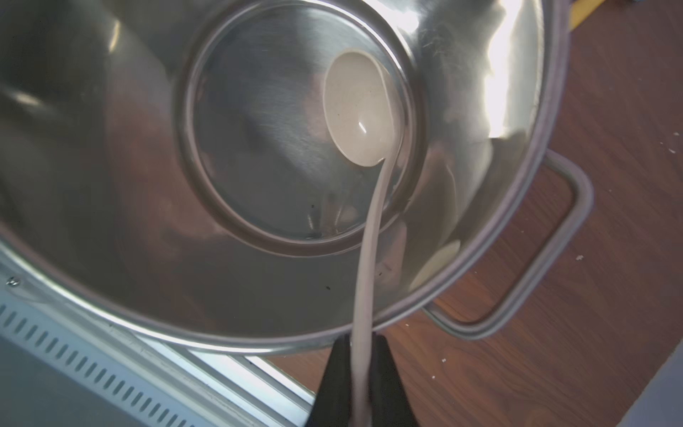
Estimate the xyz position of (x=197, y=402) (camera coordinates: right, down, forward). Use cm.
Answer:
(-17.7, 20.4, 27.7)

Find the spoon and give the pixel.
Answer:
[371,228]

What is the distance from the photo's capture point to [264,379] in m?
0.284

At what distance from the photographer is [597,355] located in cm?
32.3

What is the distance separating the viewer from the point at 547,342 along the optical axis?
1.033 feet

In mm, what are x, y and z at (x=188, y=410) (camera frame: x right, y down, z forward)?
(-186, 211, 277)

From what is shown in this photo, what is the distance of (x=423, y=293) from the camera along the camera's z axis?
11.0cm

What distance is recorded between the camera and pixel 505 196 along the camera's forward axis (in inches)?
4.37

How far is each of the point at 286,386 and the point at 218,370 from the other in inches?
3.19

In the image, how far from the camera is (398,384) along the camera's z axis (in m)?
0.068

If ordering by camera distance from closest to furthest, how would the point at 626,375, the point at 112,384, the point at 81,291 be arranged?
the point at 81,291 < the point at 112,384 < the point at 626,375

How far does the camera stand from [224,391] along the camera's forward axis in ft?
0.918

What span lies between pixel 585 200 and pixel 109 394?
454 millimetres

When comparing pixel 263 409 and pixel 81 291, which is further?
pixel 263 409

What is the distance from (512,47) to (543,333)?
1.113 ft

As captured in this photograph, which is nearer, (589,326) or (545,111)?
(545,111)

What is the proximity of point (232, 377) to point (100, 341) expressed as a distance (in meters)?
0.146

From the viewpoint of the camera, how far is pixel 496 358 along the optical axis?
30.9cm
